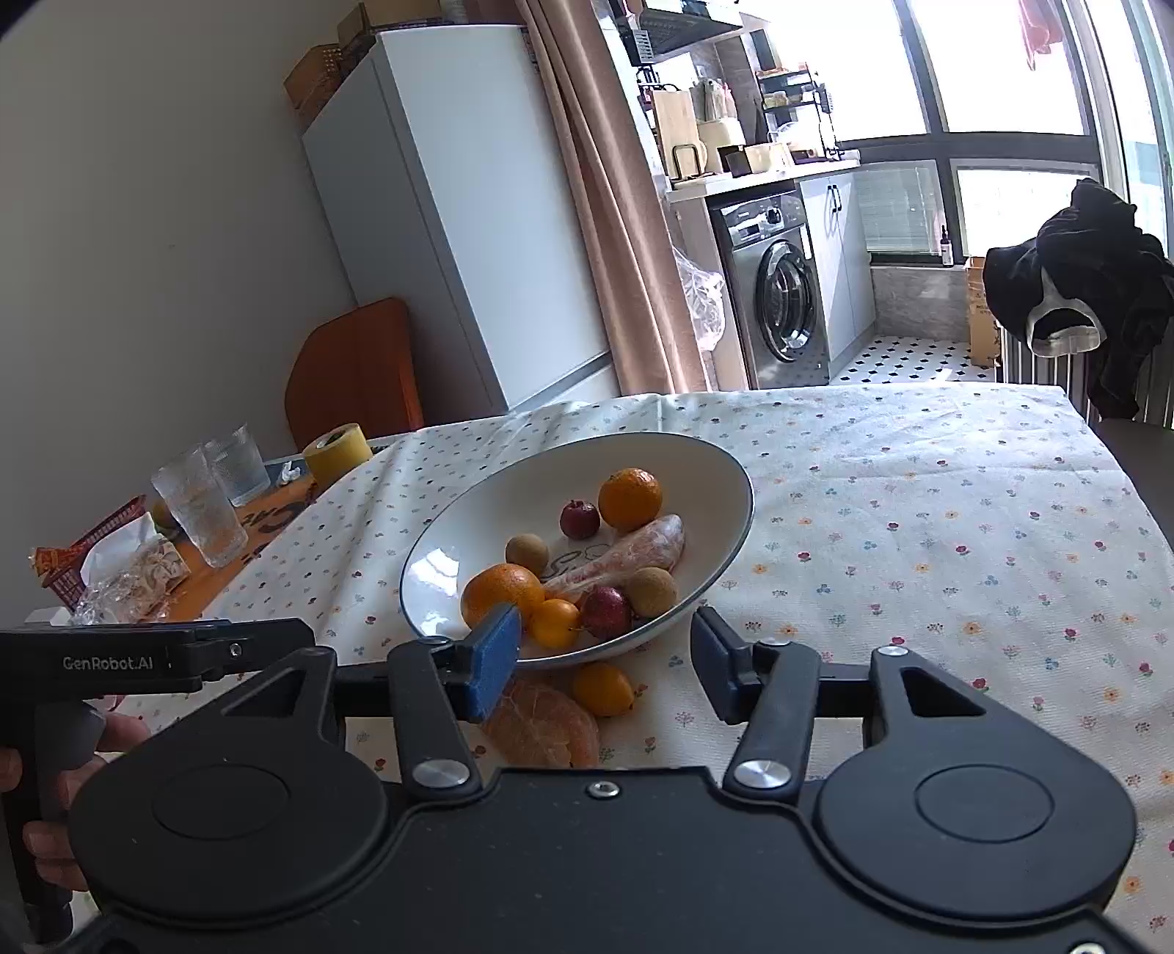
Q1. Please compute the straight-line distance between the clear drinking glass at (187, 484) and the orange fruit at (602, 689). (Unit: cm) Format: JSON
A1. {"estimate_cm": 51}

